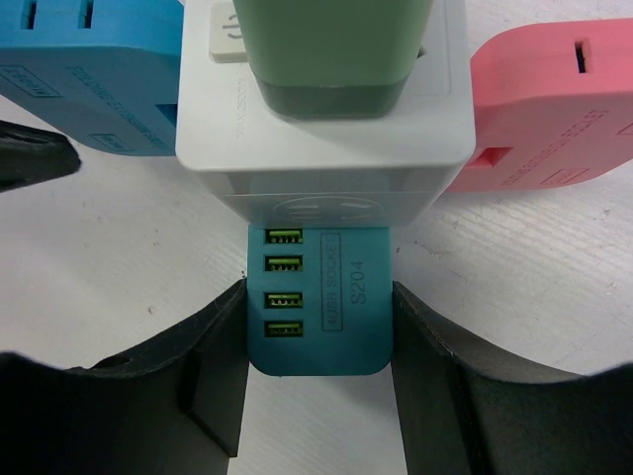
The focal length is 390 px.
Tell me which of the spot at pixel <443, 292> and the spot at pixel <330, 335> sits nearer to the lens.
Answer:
The spot at pixel <330, 335>.
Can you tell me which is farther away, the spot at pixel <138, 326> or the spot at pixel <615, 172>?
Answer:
The spot at pixel <138, 326>.
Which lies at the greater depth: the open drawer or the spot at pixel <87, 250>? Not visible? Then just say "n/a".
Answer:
n/a
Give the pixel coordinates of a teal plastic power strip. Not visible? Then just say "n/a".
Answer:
<346, 287>
